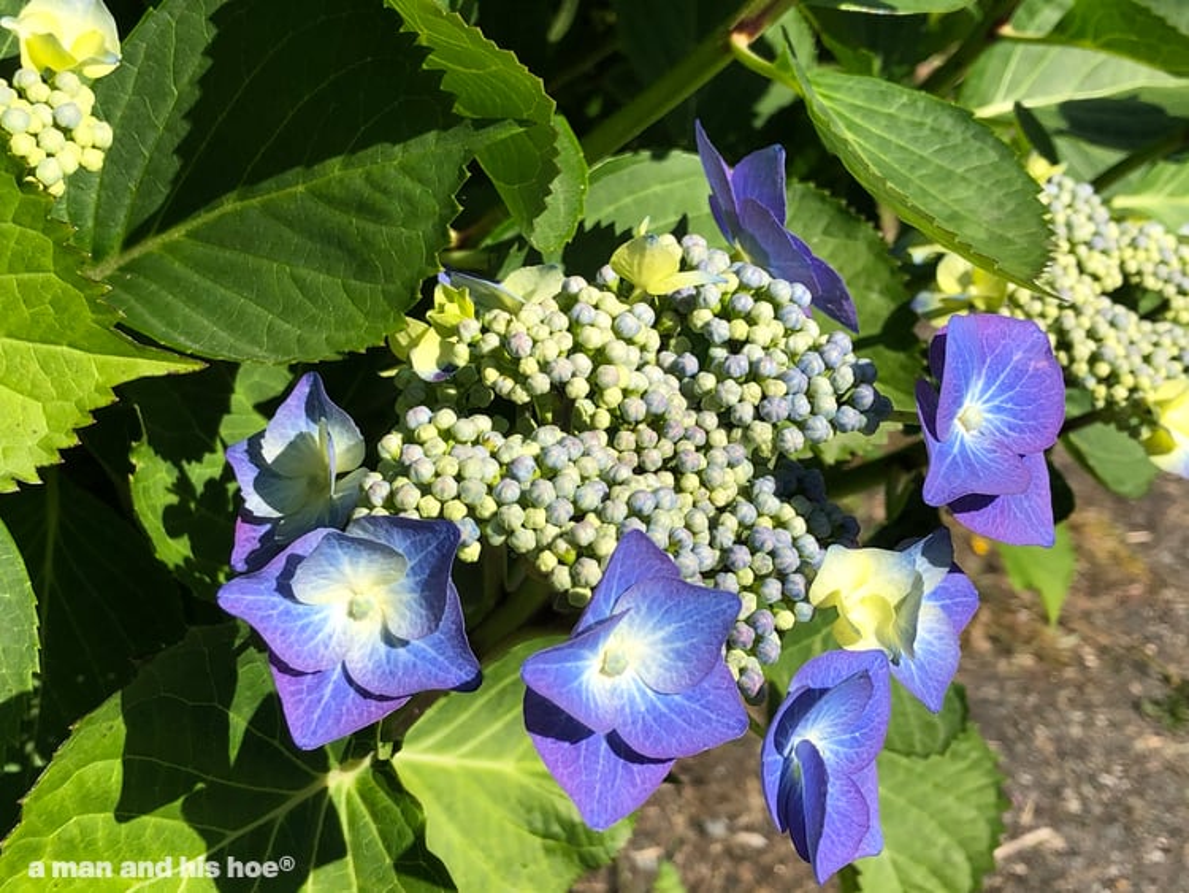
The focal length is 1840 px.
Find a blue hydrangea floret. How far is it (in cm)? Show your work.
Pixel: (633, 682)
Endpoints: (582, 816), (677, 571)
Apparent size = sqrt((677 - 582)^2 + (816 - 571)^2) = 263 px
Physical size ≈ 4.0 cm
Depth = focal length * physical size / apparent size = 1840 * 4.0 / 263 = 28.0 cm
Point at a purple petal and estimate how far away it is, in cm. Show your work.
Pixel: (592, 763)
Endpoints: (525, 711), (642, 803)
Apparent size = sqrt((642 - 525)^2 + (803 - 711)^2) = 149 px
Physical size ≈ 2.3 cm
Depth = focal length * physical size / apparent size = 1840 * 2.3 / 149 = 28.4 cm
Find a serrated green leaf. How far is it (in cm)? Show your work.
Pixel: (932, 168)
Endpoints: (796, 70), (1047, 257)
Apparent size = sqrt((1047 - 796)^2 + (257 - 70)^2) = 313 px
Physical size ≈ 5.9 cm
Depth = focal length * physical size / apparent size = 1840 * 5.9 / 313 = 34.7 cm
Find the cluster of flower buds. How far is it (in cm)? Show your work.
Pixel: (641, 430)
Endpoints: (398, 416), (869, 430)
Apparent size = sqrt((869 - 398)^2 + (430 - 416)^2) = 471 px
Physical size ≈ 7.7 cm
Depth = focal length * physical size / apparent size = 1840 * 7.7 / 471 = 30.1 cm
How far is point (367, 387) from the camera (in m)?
0.40
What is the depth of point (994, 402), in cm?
31.4
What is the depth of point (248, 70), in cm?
33.5
